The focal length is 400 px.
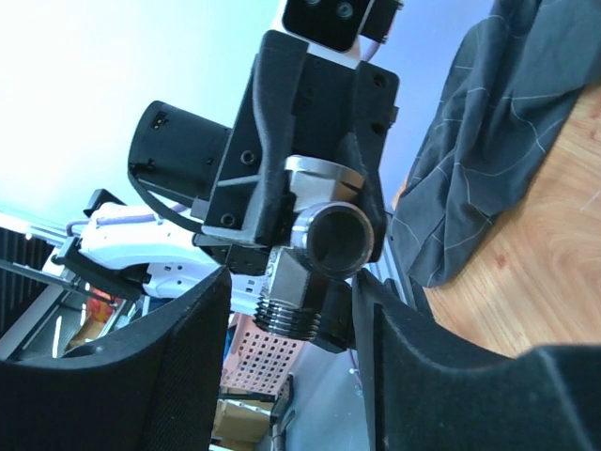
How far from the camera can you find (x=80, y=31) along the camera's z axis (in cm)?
66.6

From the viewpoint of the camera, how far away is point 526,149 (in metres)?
0.41

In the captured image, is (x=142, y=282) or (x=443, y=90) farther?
(x=443, y=90)

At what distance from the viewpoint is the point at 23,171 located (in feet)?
2.61

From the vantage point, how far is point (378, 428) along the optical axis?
3.62 inches

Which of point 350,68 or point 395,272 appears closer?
point 350,68

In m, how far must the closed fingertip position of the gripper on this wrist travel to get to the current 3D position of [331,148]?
0.07

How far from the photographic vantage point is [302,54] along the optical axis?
18.4cm

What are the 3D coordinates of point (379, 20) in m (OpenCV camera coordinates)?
(0.041, -0.107, 0.208)

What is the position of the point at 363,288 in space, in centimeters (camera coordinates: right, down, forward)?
(1.9, 1.9, 11.9)

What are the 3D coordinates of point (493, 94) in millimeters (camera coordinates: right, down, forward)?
(208, -141, 428)

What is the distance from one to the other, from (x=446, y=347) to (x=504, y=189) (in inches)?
15.27

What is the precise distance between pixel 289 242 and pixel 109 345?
5.3cm

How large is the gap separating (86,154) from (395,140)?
1.908ft

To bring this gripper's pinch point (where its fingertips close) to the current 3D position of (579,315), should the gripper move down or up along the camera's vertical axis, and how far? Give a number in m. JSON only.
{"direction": "down", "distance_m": 0.050}

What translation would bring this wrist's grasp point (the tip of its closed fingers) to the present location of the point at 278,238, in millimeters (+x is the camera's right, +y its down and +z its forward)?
(-4, -15, -28)

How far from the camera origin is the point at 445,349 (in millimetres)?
74

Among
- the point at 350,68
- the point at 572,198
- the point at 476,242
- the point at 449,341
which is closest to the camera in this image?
the point at 449,341

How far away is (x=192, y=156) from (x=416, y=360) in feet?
0.72

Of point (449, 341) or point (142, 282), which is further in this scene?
point (142, 282)

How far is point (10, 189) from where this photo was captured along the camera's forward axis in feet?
2.68

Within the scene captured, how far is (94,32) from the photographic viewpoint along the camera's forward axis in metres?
0.67

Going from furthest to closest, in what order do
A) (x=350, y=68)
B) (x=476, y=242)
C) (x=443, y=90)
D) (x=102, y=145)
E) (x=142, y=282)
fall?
(x=102, y=145) → (x=443, y=90) → (x=142, y=282) → (x=476, y=242) → (x=350, y=68)

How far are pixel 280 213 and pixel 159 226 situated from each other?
311 millimetres

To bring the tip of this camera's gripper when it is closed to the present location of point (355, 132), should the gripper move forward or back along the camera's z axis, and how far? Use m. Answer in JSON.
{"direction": "forward", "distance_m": 0.020}

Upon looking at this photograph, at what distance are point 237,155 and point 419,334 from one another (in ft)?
0.41

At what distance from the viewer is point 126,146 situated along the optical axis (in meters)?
0.76
